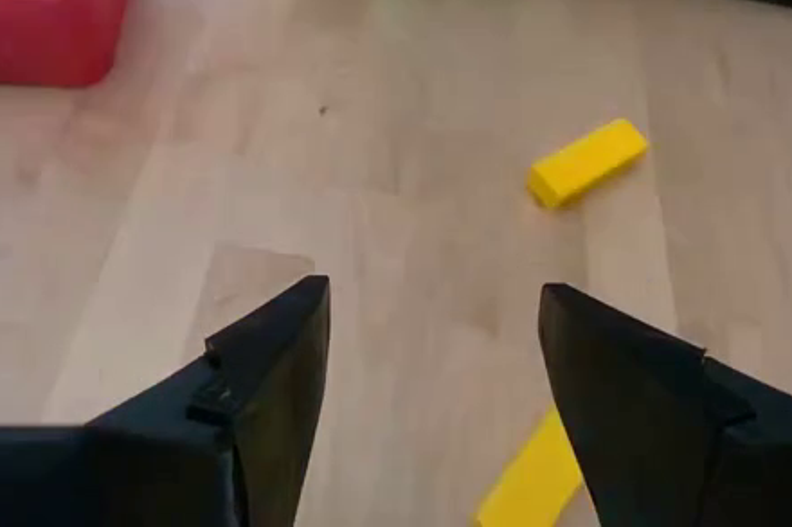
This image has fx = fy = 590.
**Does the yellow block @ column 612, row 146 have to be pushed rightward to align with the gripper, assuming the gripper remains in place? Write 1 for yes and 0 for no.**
0

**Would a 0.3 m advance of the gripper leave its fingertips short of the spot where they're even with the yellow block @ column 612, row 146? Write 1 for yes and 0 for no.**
0

